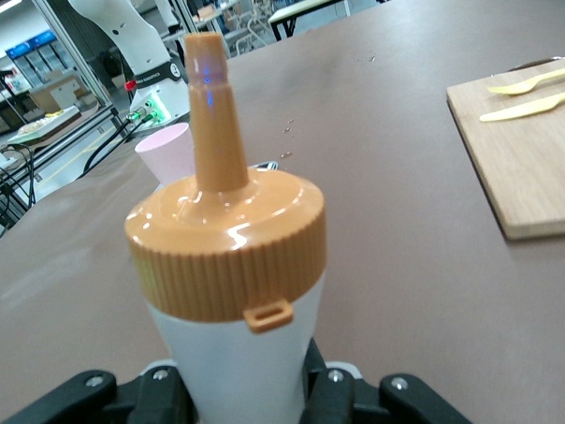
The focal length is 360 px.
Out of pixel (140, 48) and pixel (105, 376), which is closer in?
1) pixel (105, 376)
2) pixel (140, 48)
1

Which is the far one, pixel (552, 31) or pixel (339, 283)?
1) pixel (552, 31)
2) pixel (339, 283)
1

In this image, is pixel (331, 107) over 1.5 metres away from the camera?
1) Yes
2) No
2

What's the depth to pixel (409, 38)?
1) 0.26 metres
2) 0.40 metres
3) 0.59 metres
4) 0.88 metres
4

